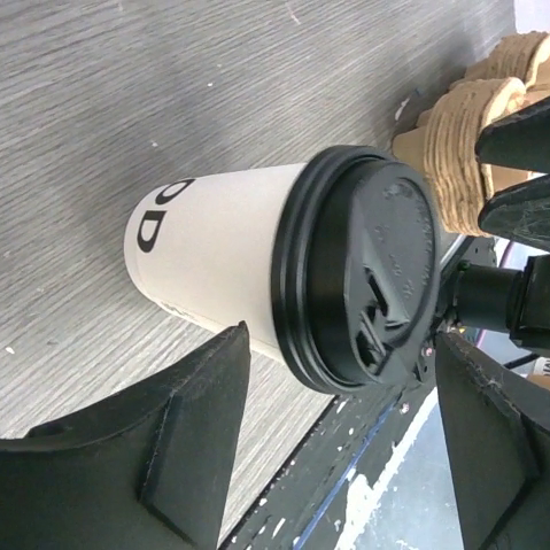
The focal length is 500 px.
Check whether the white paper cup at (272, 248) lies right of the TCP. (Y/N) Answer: N
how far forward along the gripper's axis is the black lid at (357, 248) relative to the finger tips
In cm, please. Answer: 2.1 cm
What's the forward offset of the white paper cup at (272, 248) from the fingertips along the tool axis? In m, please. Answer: 0.023 m
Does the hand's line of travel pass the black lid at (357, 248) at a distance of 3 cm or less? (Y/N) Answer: Y
